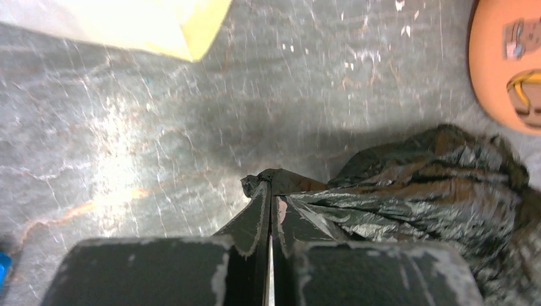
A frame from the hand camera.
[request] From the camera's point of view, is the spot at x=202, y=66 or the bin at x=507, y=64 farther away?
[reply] My answer is the bin at x=507, y=64.
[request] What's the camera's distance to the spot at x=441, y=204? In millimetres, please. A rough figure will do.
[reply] About 255 mm from the camera.
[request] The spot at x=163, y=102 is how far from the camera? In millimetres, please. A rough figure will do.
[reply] 201 mm.
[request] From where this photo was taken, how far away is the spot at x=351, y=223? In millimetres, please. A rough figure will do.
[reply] Looks like 242 mm.
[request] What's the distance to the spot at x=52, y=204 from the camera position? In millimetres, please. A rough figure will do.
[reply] 188 mm, roughly.
